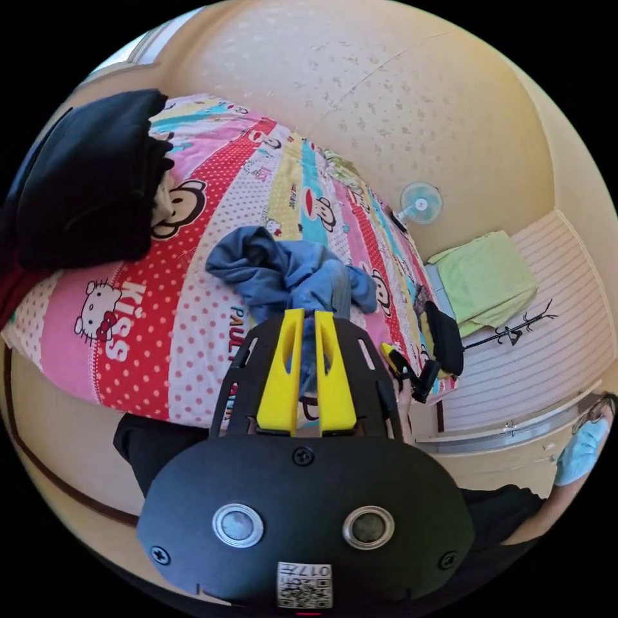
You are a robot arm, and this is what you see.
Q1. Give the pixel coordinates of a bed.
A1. (148,335)

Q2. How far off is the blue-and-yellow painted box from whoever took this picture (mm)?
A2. no blue-and-yellow painted box in view

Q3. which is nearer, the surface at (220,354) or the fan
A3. the surface at (220,354)

